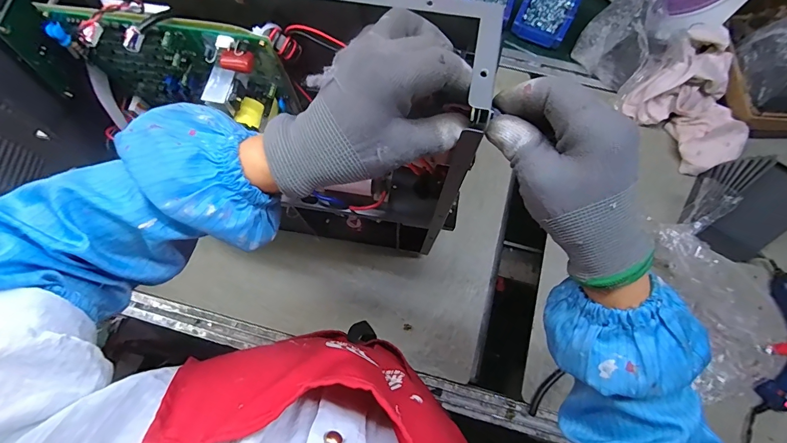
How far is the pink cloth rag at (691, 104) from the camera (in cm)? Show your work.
Endpoints: (647, 59), (740, 154)
True span ≈ 24.2 cm
Span in the image = sqrt((740 - 647)^2 + (154 - 59)^2) = 133 px
Focal length ≈ 390 px
Distance from the camera = focal length * true span / span in the image = 390 * 24.2 / 133 = 71.0 cm
